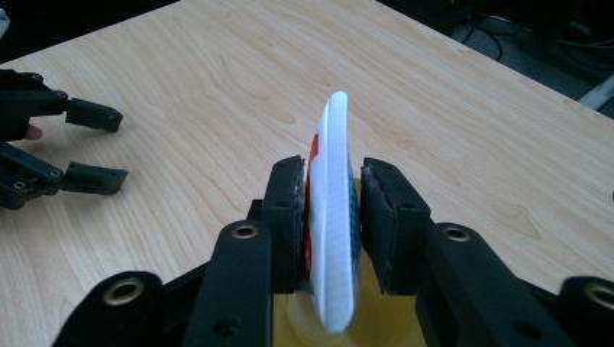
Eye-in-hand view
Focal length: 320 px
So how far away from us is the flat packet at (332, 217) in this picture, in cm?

7.1 cm

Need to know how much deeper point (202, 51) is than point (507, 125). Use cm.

7.1 cm

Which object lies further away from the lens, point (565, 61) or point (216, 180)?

Point (565, 61)

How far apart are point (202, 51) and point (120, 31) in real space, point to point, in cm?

12.2 cm

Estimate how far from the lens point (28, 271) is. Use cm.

21.9 cm

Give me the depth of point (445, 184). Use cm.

25.9 cm

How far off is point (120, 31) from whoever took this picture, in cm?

39.7 cm

